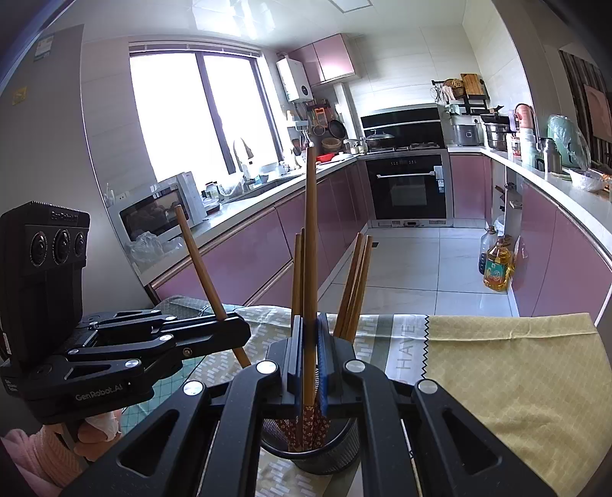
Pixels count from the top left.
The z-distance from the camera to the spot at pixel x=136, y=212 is 0.718 metres.
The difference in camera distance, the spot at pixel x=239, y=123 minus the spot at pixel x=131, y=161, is 0.813 metres.
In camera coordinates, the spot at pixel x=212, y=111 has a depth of 1.460 metres.
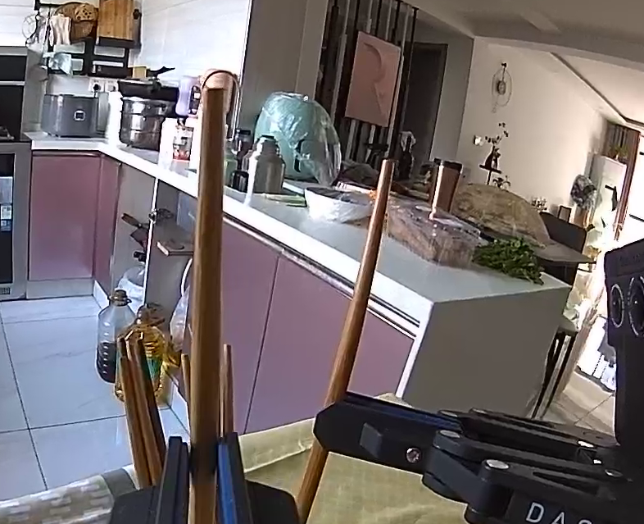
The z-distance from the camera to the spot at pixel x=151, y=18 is 2.423 metres.
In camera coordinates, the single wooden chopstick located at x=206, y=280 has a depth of 0.108 metres.
